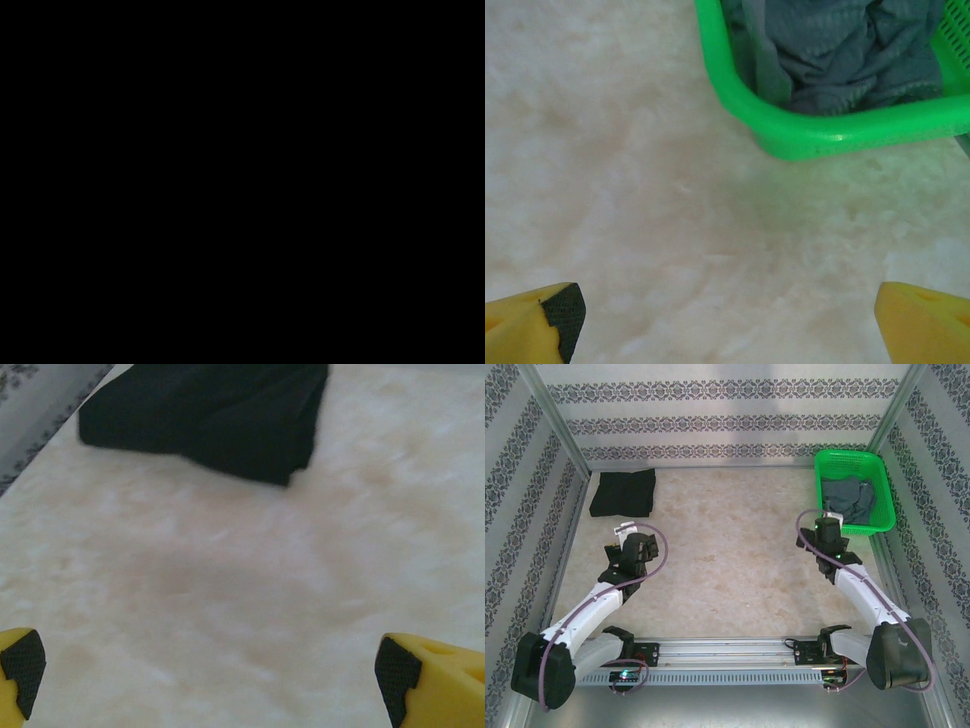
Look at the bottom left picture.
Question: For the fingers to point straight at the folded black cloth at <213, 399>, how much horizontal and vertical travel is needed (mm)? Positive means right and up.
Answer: 4, 40

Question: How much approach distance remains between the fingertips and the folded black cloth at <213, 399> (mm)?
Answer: 282

